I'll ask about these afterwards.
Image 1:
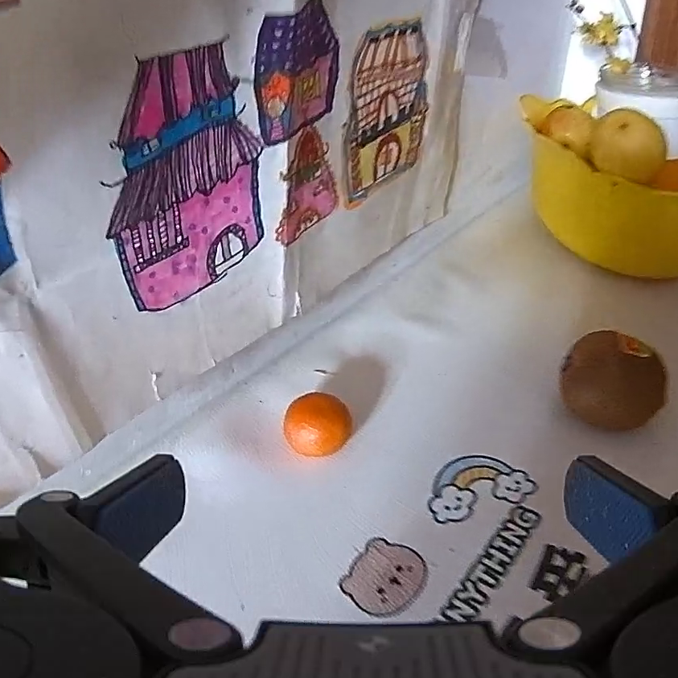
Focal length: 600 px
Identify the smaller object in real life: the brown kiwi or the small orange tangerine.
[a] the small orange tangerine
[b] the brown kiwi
[a]
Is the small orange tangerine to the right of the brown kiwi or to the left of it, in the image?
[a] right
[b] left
[b]
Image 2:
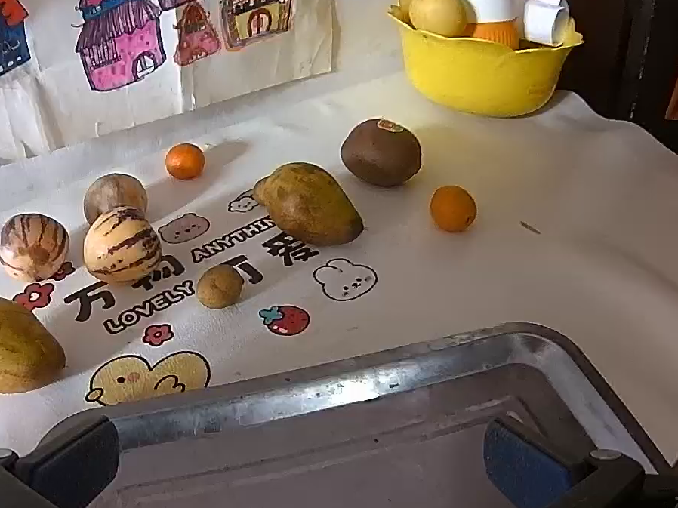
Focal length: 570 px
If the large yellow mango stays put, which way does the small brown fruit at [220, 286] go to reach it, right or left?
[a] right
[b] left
[b]
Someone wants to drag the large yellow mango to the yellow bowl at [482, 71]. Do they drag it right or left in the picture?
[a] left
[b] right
[b]
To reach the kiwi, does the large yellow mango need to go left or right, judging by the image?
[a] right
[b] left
[a]
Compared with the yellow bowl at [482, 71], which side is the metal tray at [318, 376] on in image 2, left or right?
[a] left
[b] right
[a]
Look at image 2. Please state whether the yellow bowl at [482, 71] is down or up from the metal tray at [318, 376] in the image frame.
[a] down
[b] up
[b]
